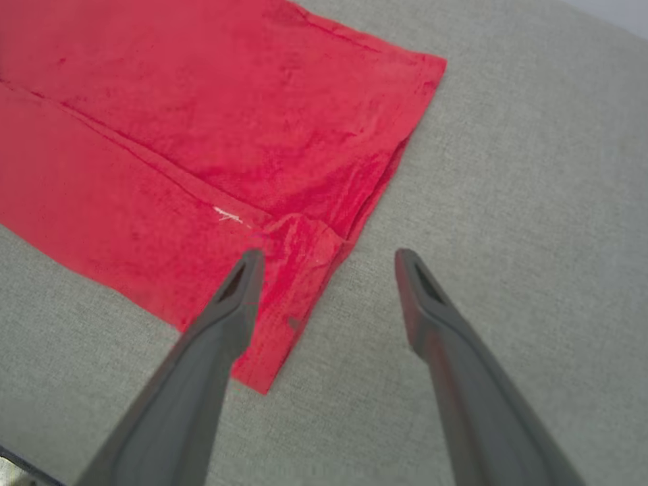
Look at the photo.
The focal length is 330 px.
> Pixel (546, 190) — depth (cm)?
22.1 centimeters
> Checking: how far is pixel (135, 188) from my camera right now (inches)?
8.0 inches
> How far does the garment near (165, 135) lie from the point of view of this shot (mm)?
212 millimeters
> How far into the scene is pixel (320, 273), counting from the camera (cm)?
19.4 centimeters
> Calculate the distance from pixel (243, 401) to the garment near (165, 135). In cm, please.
17.2 centimeters
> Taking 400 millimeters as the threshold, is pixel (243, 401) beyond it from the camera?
no
